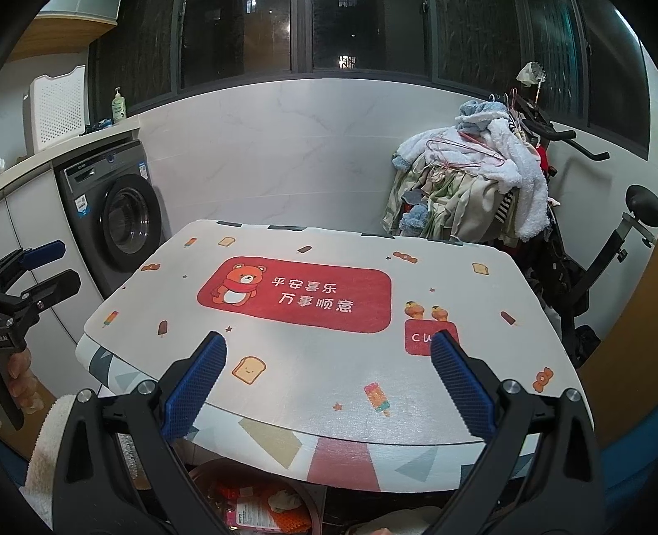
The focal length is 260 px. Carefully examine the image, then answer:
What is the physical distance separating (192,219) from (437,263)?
4.350ft

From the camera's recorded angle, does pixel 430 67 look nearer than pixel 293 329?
No

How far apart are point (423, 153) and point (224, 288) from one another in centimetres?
99.0

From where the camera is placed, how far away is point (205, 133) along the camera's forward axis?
3.489 ft

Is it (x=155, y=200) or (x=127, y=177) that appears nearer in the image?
(x=127, y=177)

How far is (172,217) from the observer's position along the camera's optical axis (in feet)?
4.266

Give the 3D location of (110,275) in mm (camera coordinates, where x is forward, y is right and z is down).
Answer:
(853, -999, 42)

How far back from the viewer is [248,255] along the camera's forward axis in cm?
60.0

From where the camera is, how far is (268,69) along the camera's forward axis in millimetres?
1036

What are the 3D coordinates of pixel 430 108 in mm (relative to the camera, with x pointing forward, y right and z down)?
(1052, 521, -811)

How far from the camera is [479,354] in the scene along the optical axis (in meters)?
0.342

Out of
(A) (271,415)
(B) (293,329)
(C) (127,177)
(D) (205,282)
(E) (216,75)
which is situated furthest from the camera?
(E) (216,75)

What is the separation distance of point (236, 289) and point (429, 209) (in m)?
0.757

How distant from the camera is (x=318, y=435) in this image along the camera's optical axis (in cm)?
26.3

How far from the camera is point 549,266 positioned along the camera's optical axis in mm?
740

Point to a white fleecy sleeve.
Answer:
(49,449)

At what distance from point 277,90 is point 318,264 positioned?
3.149ft

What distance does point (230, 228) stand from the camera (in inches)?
28.40
